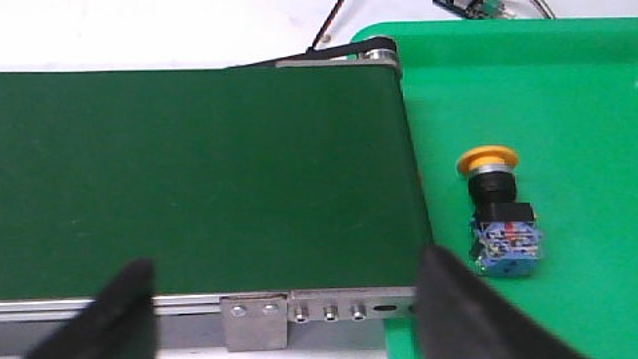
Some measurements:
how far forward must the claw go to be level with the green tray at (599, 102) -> Approximately 361 millimeters
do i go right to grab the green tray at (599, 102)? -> Yes
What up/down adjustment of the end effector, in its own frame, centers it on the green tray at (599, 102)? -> Down 84 millimeters
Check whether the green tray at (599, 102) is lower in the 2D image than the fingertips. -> No
